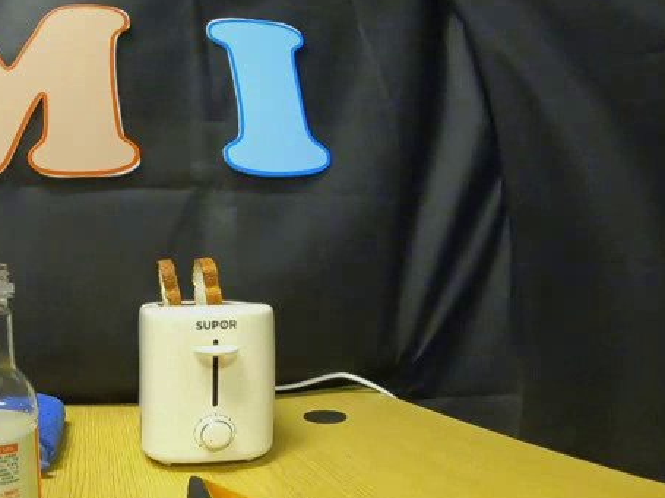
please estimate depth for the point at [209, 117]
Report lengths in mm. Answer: 625
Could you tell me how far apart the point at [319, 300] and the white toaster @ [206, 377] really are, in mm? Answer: 324
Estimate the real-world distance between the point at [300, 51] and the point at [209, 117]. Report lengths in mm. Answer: 213
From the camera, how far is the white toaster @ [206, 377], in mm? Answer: 368
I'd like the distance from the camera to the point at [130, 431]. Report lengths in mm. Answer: 447
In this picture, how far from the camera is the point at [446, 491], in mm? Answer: 342
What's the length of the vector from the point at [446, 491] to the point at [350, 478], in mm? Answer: 90
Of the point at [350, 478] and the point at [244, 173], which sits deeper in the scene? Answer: point at [244, 173]
